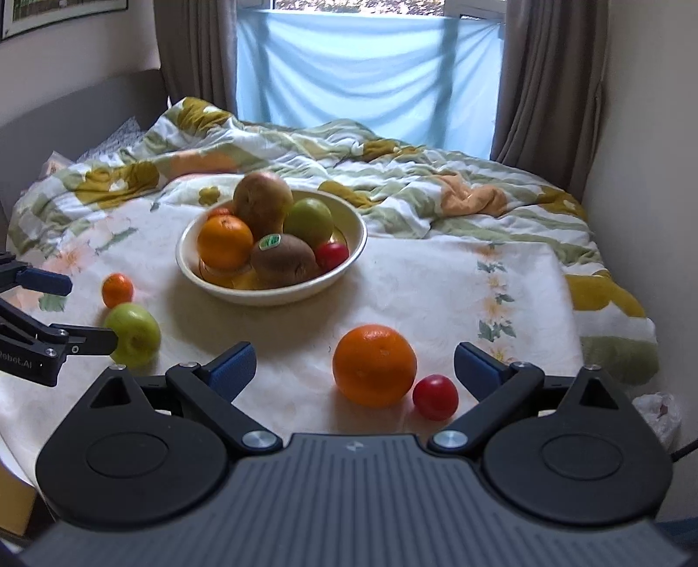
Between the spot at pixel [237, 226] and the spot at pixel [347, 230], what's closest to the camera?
The spot at pixel [237, 226].
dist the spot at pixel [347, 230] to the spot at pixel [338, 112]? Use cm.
130.6cm.
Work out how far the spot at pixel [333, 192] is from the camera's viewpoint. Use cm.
76.3cm.
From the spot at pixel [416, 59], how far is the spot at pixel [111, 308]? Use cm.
145.4cm.
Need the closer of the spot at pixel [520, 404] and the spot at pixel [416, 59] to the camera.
The spot at pixel [520, 404].
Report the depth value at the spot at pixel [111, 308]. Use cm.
25.5cm.
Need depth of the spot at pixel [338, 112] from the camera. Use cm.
144.9cm.
